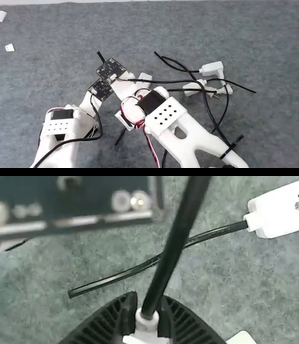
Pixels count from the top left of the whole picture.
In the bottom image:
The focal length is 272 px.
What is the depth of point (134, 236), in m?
0.19
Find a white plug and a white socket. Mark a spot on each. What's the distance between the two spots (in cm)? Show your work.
White plug: at (147, 341), depth ≈ 12.5 cm
White socket: at (293, 205), depth ≈ 17.3 cm
Difference in the image plane ≈ 11.4 cm
Depth difference = 17.3 − 12.5 = 4.8 cm
Straight-line distance = √(difference in the image plane² + depth difference²) = √(11.4² + 4.8²) = 12.4 cm
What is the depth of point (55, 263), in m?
0.19
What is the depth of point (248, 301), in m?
0.20
